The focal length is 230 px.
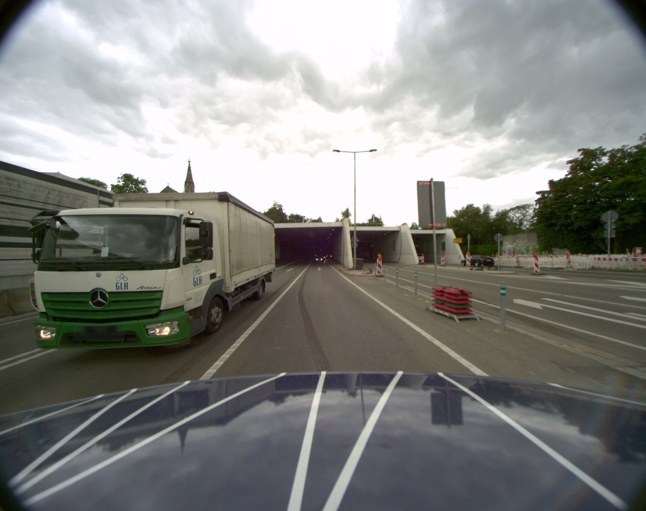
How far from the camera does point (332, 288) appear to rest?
1142 cm

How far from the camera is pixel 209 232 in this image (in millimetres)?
4690

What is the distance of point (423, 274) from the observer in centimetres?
1761

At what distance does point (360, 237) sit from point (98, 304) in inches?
1980

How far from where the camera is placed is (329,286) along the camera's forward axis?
12.2 m

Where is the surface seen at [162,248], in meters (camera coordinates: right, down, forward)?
(-3.51, -0.20, 4.91)

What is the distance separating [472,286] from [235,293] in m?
10.8

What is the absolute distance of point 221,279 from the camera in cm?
519

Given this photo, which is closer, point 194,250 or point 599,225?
point 194,250

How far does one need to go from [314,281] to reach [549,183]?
1103 inches

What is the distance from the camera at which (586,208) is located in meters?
21.4

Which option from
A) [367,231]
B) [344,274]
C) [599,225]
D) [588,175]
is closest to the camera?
[344,274]

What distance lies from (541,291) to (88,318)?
13528mm

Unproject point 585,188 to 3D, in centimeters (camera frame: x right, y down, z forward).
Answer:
(2393, -633, 2076)

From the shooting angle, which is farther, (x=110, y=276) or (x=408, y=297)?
(x=408, y=297)

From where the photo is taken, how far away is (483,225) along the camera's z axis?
44.7 m

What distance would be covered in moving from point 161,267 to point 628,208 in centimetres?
3310

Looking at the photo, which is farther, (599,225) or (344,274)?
(599,225)

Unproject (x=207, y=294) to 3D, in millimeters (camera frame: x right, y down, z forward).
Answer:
(-2281, 720, 4442)

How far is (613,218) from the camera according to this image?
60.3 feet

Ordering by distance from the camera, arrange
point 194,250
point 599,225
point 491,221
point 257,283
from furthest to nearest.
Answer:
point 491,221 → point 599,225 → point 257,283 → point 194,250

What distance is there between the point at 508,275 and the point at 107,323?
20.4 metres

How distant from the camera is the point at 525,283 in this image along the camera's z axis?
1144 centimetres
